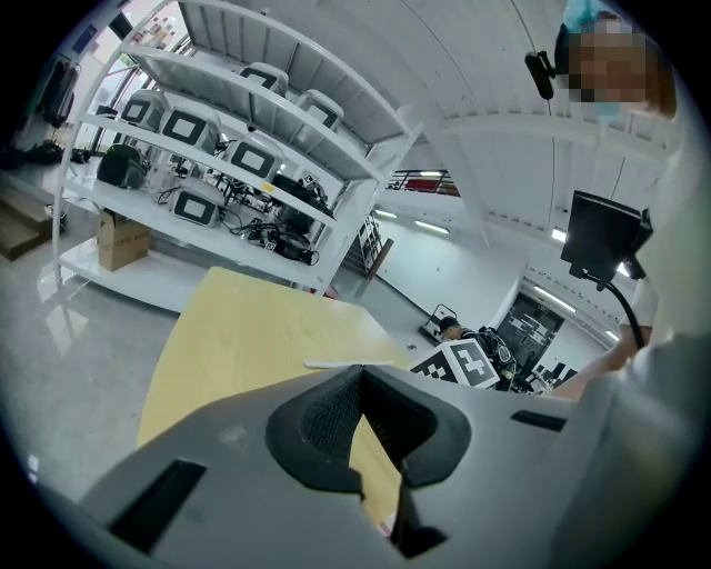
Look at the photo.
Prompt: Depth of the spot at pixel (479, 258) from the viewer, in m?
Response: 3.70 metres.

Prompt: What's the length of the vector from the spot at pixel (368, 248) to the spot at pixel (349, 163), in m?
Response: 4.07 metres.

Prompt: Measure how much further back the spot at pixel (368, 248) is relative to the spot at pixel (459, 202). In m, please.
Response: 1.88 metres.

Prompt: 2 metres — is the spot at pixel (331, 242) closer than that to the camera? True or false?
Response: True.

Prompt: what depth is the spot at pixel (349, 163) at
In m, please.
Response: 1.02 metres.

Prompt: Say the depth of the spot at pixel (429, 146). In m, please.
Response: 3.49 metres.

